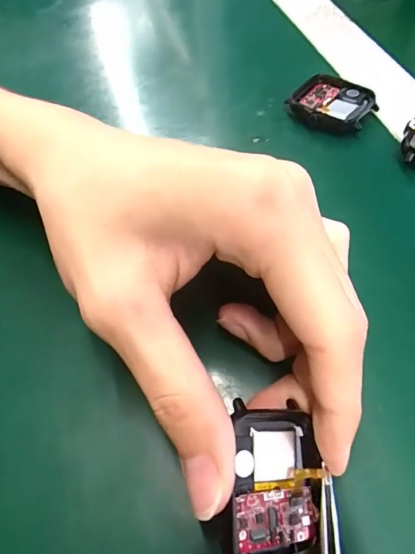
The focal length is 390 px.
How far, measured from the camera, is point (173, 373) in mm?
111

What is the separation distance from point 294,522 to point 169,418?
0.052 metres

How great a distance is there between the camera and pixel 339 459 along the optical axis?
12.1 centimetres

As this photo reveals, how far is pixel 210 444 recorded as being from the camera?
0.349 ft

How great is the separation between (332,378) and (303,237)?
0.042 metres

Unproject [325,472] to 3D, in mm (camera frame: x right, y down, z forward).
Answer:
(38, 62, 123)

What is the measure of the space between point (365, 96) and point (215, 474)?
225 mm

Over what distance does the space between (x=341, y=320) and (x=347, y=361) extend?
13 mm

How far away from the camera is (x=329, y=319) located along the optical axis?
0.106m

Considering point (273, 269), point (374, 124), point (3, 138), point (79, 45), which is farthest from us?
point (79, 45)

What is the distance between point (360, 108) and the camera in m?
0.227

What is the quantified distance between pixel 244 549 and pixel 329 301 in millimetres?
74

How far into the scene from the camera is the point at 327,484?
122mm

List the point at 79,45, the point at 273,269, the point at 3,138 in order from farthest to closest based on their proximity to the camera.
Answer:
1. the point at 79,45
2. the point at 3,138
3. the point at 273,269

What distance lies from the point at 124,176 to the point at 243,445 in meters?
0.090

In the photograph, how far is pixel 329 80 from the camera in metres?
0.239

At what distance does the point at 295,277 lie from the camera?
0.105 meters

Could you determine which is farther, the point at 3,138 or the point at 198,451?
the point at 3,138

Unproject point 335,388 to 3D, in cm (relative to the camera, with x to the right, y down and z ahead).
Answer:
(3.8, 3.3, 11.4)

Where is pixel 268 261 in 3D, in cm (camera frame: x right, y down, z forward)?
(1.7, -0.4, 10.5)

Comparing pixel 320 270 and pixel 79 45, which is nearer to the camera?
pixel 320 270

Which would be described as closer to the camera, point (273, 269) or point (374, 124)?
point (273, 269)

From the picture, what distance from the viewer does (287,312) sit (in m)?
0.109
